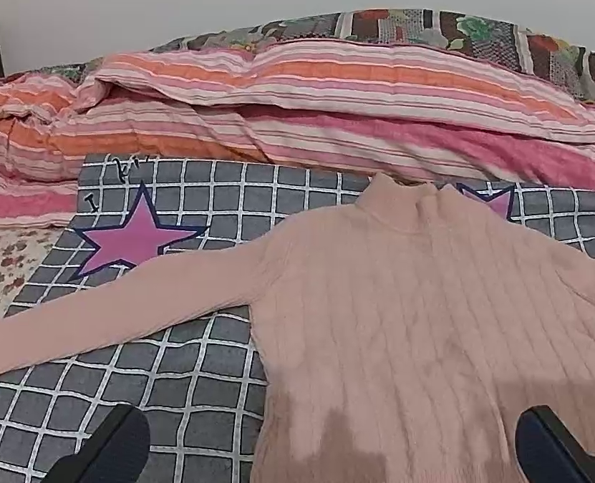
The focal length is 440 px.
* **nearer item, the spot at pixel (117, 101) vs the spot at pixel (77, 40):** The spot at pixel (117, 101).
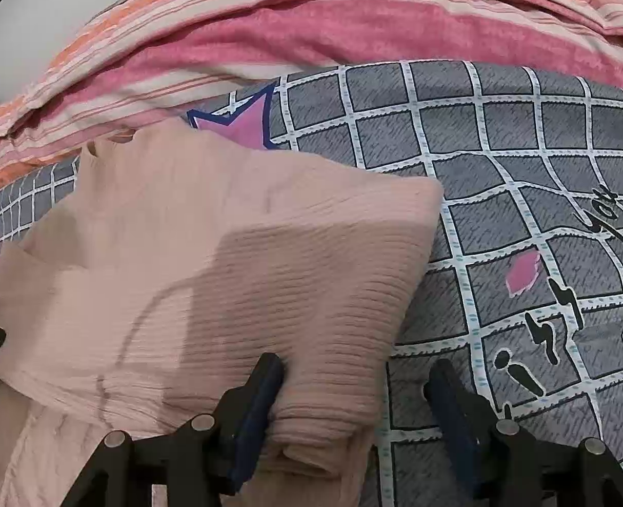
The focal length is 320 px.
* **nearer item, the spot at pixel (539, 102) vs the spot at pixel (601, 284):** The spot at pixel (601, 284).
